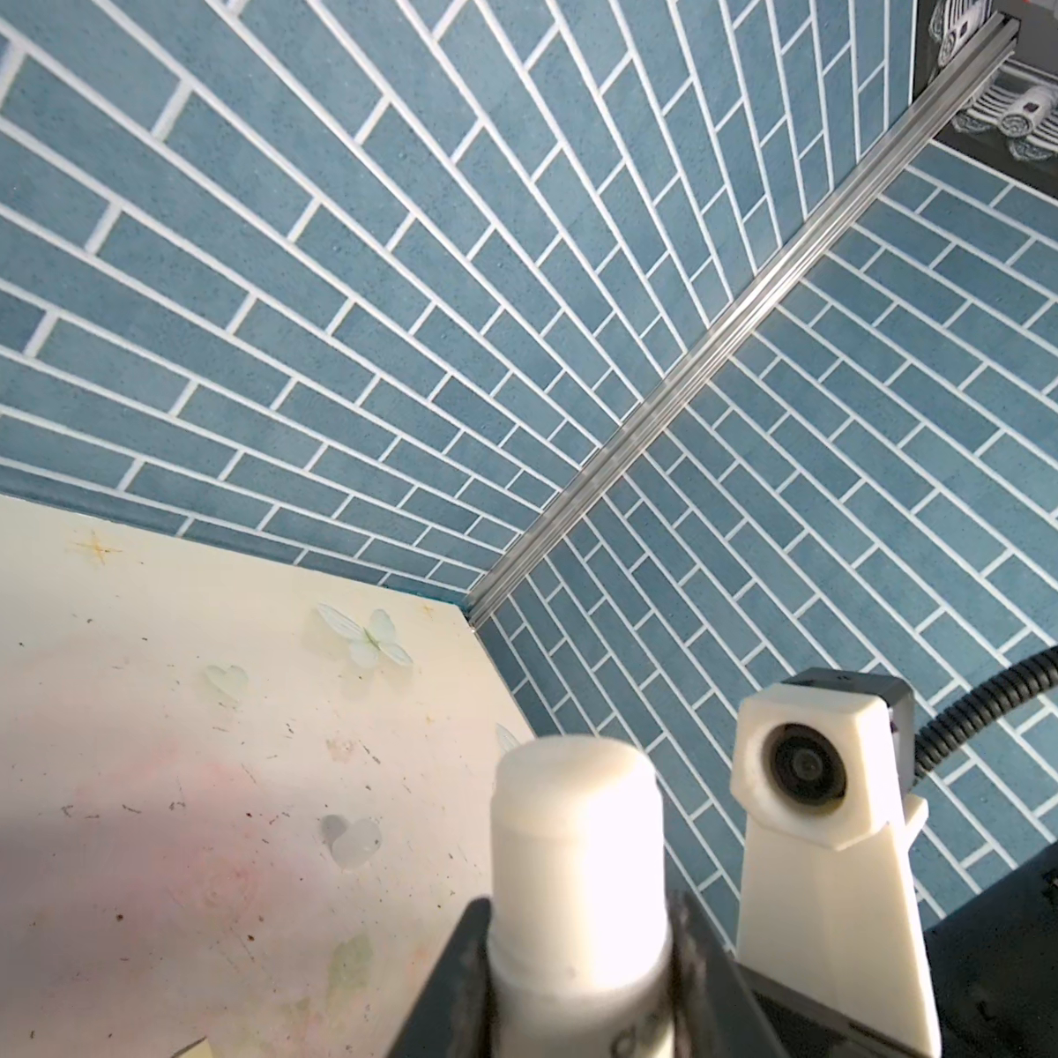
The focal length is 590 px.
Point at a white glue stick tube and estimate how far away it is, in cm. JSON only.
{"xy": [578, 931], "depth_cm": 7.7}
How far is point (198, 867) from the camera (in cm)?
35.4
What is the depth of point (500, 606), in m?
0.90
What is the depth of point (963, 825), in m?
0.59
